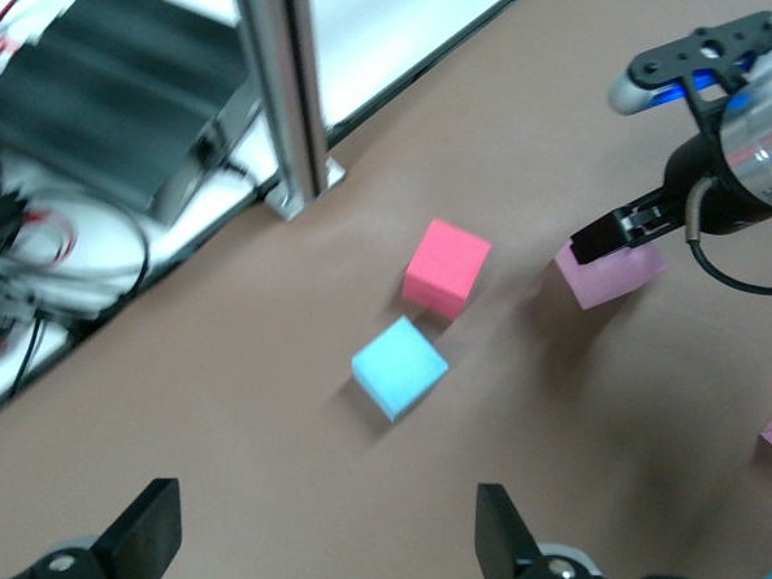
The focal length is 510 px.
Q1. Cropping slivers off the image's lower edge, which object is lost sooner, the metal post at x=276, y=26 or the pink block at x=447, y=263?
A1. the pink block

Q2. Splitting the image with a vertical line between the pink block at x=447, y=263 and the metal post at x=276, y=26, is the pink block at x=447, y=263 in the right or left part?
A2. right

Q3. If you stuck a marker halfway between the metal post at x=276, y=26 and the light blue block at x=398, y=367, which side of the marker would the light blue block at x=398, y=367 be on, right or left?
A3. right

